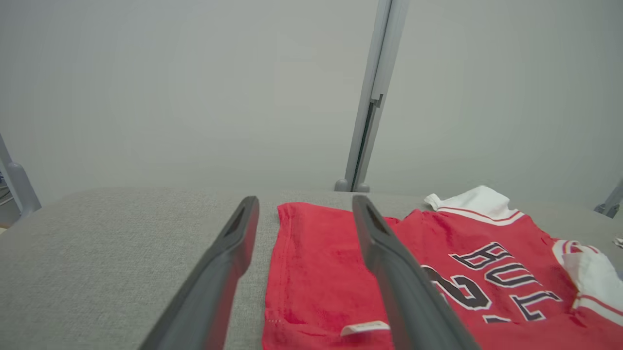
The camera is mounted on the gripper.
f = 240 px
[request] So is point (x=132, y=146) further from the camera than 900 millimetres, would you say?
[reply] no
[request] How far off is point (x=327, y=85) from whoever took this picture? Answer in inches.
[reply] roughly 24.7 inches
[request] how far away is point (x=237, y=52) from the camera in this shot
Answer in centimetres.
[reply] roughly 57.4 centimetres
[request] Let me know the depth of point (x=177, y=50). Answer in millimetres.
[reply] roughly 562 millimetres
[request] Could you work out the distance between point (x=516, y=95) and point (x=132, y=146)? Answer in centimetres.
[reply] roughly 109.7 centimetres
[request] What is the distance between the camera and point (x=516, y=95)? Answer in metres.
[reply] roughly 0.656 metres
